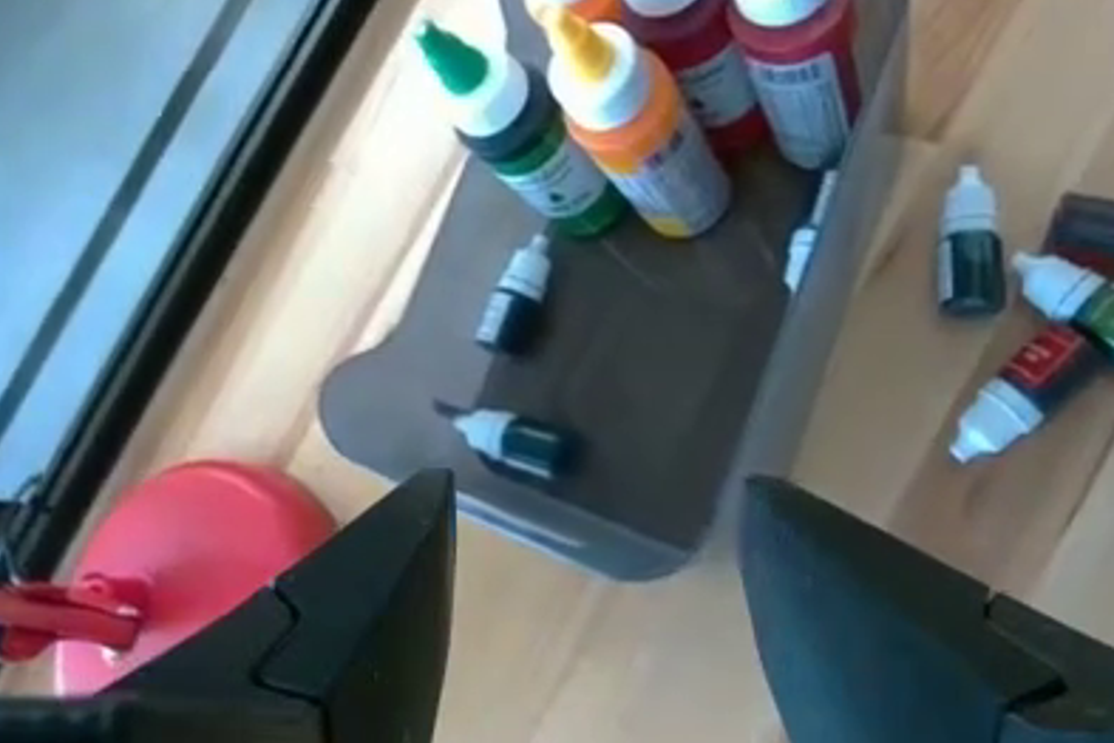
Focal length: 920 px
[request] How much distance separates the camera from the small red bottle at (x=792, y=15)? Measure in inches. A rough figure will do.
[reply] Roughly 10 in.
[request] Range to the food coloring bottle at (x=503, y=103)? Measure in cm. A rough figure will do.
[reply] The depth is 28 cm.
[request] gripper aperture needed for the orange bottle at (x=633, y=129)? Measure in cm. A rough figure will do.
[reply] About 3 cm.
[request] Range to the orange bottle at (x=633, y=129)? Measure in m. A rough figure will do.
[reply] Approximately 0.27 m.
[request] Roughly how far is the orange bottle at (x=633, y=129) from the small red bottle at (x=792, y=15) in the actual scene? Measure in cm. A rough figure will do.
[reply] They're about 5 cm apart.
